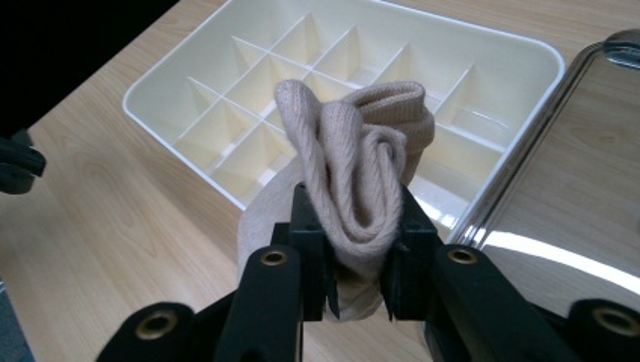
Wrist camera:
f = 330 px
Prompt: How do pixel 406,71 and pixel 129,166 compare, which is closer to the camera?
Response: pixel 406,71

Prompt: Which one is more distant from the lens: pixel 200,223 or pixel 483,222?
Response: pixel 200,223

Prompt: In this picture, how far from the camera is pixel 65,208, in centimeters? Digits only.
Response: 35.3

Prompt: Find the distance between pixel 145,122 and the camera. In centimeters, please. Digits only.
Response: 29.1

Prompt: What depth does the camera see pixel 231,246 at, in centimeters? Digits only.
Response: 28.1

